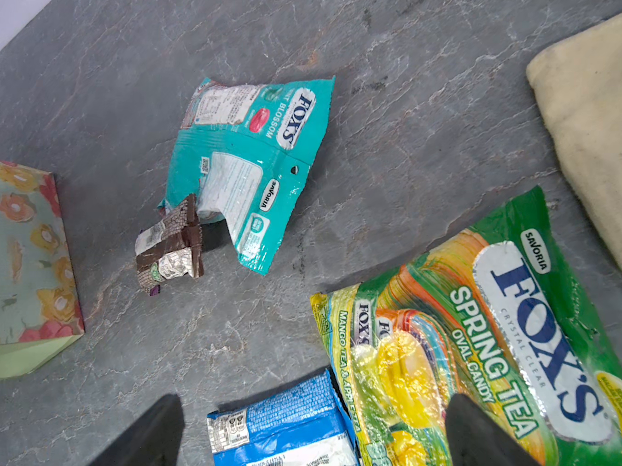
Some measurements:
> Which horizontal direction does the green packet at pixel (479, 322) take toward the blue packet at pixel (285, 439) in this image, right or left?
left
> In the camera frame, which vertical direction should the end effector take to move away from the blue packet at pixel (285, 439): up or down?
up
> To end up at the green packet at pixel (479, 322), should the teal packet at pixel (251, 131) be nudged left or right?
right
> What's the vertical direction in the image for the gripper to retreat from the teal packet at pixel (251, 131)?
down
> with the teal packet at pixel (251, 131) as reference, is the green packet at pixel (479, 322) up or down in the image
down
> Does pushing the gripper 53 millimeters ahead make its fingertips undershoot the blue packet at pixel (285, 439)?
yes
